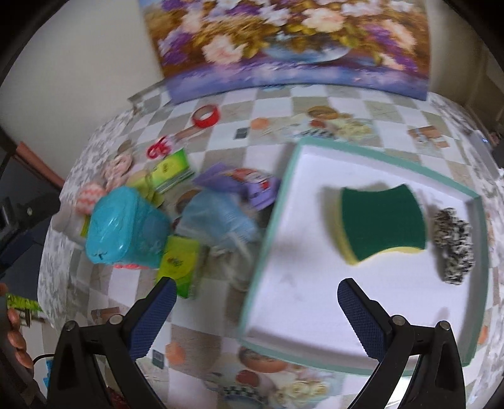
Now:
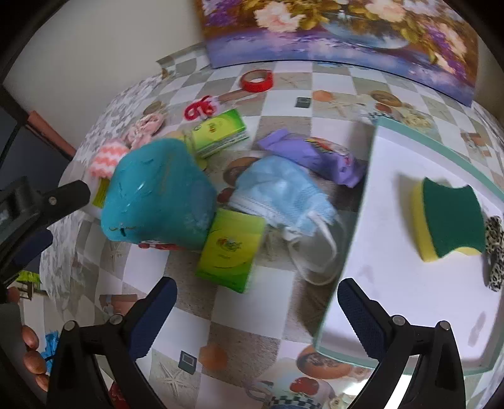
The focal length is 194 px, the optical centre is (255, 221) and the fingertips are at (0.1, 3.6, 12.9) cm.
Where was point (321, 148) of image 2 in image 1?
[236, 180]
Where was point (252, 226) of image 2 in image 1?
[190, 247]
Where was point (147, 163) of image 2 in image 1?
[111, 207]
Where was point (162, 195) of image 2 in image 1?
[123, 229]
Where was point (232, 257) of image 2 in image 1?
[177, 271]
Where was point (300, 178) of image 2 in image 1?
[224, 206]
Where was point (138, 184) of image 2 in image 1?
[107, 222]
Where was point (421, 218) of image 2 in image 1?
[341, 226]
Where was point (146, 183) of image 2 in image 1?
[112, 222]
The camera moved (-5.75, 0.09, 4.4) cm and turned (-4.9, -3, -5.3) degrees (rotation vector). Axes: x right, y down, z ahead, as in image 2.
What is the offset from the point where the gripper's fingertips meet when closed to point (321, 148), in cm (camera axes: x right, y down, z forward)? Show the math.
In image 1: (236, 180)
Lens distortion: too large to triangulate
Depth by eye ≈ 14.6 cm
Right of the camera ≈ 5.5 cm
Down from the camera ≈ -6.1 cm
Offset = (right, down, depth) - fingertips = (5.5, -6.1, 14.6) - (0.1, 3.6, 12.9) = (5.4, -9.7, 1.7) cm
Would the fingertips close on that exact spot? no
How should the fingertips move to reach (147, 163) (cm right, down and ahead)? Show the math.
In image 1: (111, 207)
Lens distortion: too large to triangulate
Depth by eye ≈ 12.0 cm
Right of the camera ≈ -7.8 cm
Down from the camera ≈ -4.2 cm
Offset = (right, down, depth) - fingertips = (-7.8, -4.2, 12.0) - (0.1, 3.6, 12.9) = (-7.9, -7.8, -0.9) cm
Would the fingertips close on that exact spot? no
